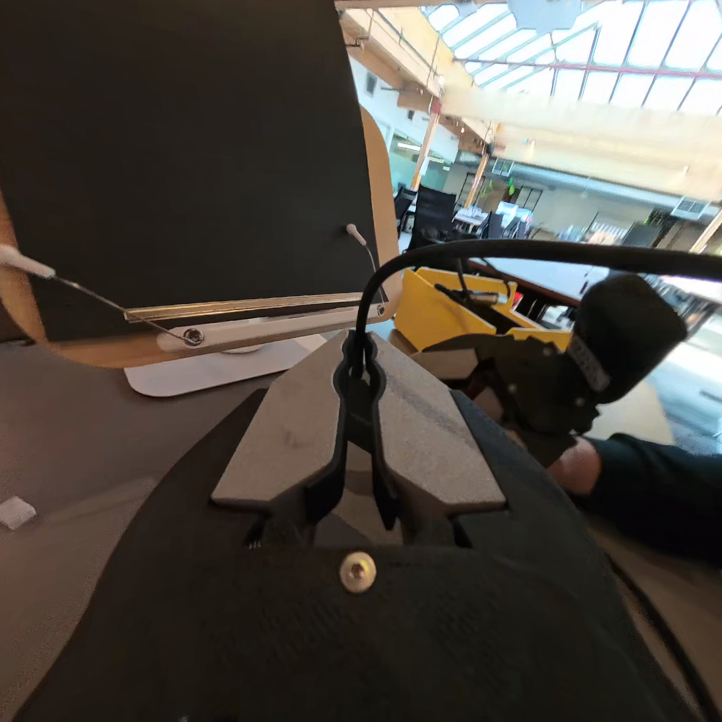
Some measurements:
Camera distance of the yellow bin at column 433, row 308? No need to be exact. Approximately 0.43 m.
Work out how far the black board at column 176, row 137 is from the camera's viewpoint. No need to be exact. Approximately 0.20 m.
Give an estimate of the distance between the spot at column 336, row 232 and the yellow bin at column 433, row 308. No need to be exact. Approximately 0.18 m.
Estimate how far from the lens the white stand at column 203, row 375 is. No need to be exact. Approximately 0.30 m.
